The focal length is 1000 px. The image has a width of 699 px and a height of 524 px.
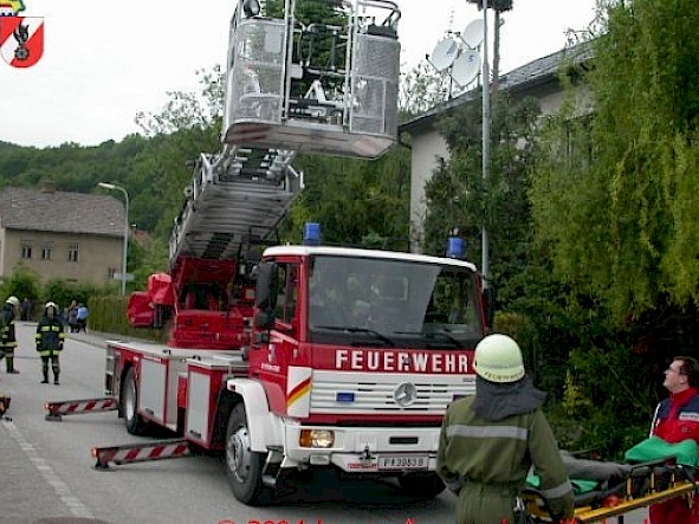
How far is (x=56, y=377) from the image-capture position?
21.1 meters

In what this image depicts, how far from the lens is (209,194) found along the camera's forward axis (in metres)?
12.6

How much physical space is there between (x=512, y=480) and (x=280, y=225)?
946cm

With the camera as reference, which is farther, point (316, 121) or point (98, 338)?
point (98, 338)

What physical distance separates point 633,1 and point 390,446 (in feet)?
20.0

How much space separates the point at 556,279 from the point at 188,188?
525 centimetres

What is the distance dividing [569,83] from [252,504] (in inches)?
279

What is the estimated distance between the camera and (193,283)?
557 inches

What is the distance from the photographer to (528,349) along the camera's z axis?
643 inches

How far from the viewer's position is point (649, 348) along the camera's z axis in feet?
41.7

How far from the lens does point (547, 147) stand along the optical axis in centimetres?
1295

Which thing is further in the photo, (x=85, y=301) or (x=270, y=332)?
(x=85, y=301)

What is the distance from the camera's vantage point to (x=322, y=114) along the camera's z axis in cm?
1110

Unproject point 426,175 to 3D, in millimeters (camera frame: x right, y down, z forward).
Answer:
(2112, -2373, 27514)

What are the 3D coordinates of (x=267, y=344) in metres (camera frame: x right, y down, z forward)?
(-0.75, 0.76, 9.18)

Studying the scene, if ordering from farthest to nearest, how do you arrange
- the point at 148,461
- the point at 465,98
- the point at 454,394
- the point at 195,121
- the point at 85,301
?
the point at 85,301 > the point at 195,121 > the point at 465,98 > the point at 148,461 > the point at 454,394

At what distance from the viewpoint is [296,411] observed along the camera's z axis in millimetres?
8450

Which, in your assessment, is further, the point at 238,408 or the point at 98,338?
the point at 98,338

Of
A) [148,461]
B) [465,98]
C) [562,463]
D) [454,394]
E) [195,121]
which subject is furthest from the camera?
[195,121]

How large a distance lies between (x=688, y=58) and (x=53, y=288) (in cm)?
5886

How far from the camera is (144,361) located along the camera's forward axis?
42.1 feet

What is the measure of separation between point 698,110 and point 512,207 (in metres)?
5.79

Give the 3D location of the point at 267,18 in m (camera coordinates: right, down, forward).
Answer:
(-0.92, -2.74, 11.26)
